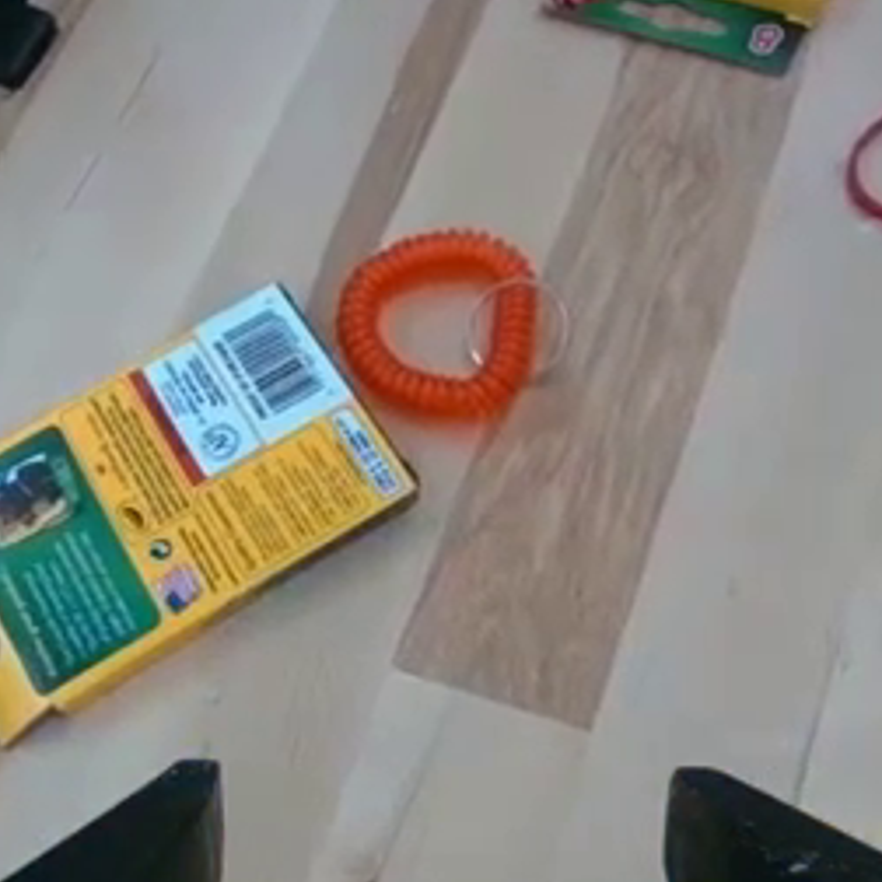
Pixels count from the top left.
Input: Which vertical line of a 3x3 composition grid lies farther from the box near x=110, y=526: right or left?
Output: Right
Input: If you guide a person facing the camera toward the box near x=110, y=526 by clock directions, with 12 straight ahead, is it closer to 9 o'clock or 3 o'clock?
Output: 3 o'clock
